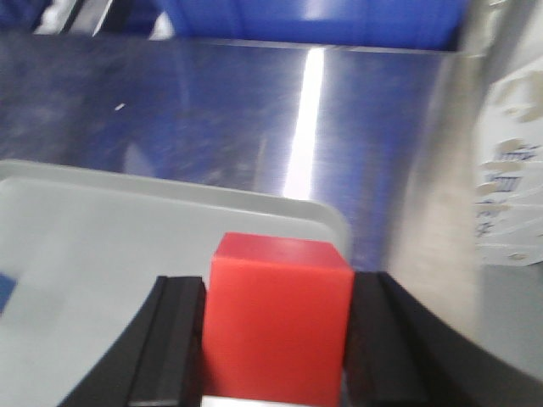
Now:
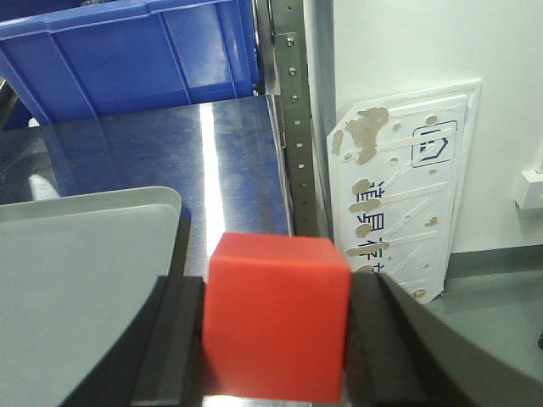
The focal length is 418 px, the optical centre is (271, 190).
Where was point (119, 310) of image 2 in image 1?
hidden
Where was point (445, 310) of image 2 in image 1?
[537, 279]
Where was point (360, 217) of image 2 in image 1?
[488, 176]
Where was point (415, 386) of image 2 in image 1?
on the gripper
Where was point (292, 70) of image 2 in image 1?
[497, 6]
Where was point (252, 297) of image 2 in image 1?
moved
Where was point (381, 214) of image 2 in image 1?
[517, 178]
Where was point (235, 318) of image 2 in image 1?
moved
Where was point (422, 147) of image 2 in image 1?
out of view
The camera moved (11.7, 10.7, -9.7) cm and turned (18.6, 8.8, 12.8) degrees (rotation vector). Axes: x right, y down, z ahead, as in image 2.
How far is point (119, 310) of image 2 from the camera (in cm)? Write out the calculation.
Same point in image 1: hidden, so can't triangulate
Estimated depth ≈ 33.1 cm
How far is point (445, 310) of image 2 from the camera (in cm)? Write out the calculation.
Same point in image 1: (537, 279)
Lens distortion: small
With the camera's turn undone = (537, 279) rotated by (-18.6, -8.8, -12.8) degrees = (504, 361)
Shift in x = 504 - 445 = 59 px
Pixels from centre = 504 - 271 = 233 px
Depth = (focal length · move right - pixels from centre · move ahead) / shift = (418 · 11.7 - 233 · (-9.7)) / 59 = (4890.6 - (-2260.1)) / 59 = 7150.7 / 59 = 121.2 cm
